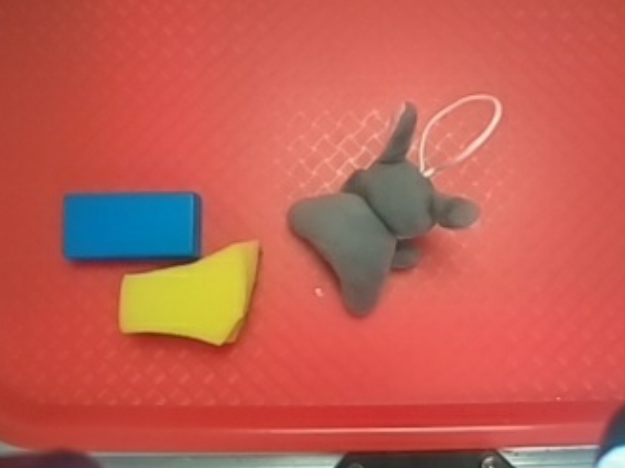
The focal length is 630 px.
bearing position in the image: Not in the image.
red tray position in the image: (366, 398)
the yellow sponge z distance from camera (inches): 10
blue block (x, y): (130, 226)
